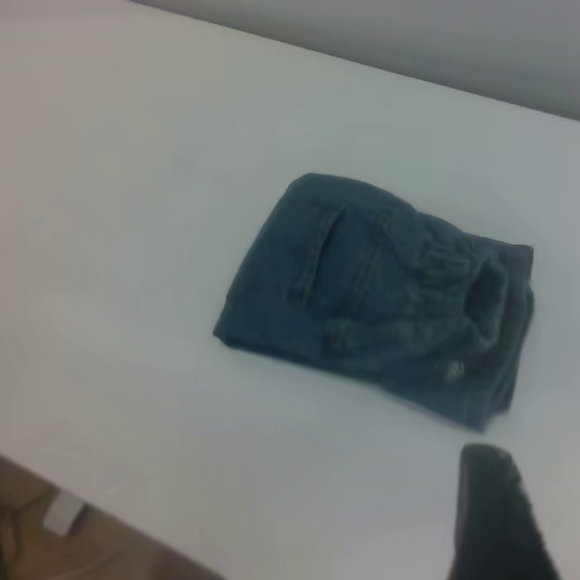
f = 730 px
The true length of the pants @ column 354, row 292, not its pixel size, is 26.8 cm.
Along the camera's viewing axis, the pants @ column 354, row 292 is 66.6 cm out.
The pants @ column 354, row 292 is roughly 16.3 cm across.
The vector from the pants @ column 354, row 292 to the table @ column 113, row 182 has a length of 33.4 cm.
